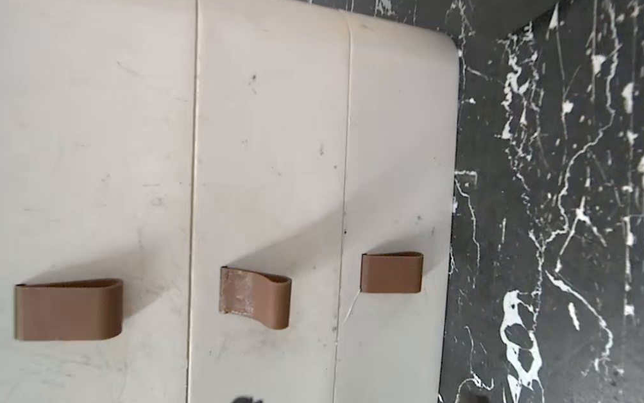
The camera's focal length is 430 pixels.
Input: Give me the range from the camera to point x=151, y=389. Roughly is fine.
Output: 8 inches
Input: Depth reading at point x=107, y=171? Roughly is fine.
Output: 7 inches
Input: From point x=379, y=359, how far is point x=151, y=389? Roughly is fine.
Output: 5 inches
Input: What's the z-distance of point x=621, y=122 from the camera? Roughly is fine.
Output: 7 inches
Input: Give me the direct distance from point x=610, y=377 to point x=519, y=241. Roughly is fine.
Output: 3 inches
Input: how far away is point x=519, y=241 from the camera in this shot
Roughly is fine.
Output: 9 inches
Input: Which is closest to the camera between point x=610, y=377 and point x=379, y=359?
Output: Point x=610, y=377
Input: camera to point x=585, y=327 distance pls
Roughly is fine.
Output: 7 inches
